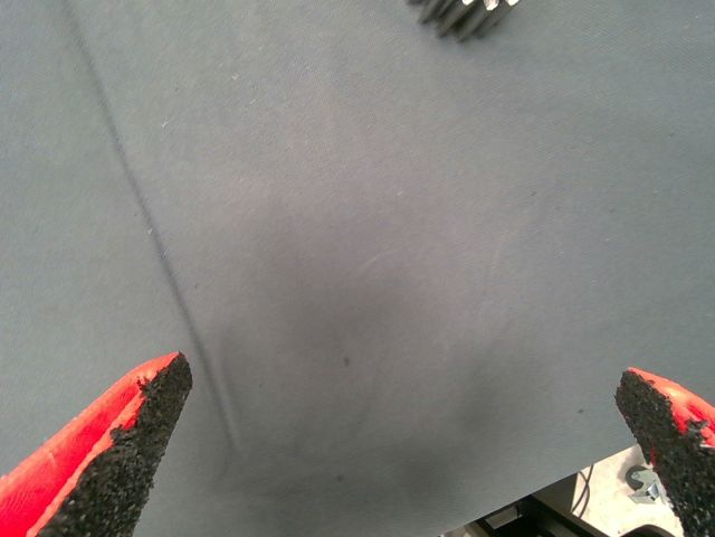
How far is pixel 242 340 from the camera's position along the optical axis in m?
0.154

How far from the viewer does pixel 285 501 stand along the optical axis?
0.162 metres

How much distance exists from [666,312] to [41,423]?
9.76 inches

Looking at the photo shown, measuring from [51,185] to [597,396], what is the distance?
8.77 inches

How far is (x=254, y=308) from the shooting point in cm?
15.4

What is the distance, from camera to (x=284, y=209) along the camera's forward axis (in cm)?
15.3

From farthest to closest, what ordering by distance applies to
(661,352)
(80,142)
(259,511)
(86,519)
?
(661,352) → (259,511) → (80,142) → (86,519)

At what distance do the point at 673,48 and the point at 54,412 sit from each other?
0.275m

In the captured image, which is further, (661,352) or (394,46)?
(661,352)

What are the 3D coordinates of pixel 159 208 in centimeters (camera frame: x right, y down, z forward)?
(-6.9, -2.2, 14.5)

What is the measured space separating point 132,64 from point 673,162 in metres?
0.215

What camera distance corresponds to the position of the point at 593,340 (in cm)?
18.5

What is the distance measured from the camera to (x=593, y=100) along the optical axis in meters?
0.175

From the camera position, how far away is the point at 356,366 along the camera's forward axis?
0.537 ft

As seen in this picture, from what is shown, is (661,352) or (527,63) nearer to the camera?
(527,63)

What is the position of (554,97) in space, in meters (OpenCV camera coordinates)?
(0.076, -0.070, 0.172)

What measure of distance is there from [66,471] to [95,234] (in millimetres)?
99

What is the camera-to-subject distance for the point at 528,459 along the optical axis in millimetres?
183

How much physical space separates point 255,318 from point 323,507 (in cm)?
7.8

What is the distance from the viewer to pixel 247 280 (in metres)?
0.153

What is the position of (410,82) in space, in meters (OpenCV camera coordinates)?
(0.017, -0.070, 0.159)

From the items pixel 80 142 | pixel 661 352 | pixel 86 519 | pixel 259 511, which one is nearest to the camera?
pixel 86 519

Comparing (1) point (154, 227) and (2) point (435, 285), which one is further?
(2) point (435, 285)
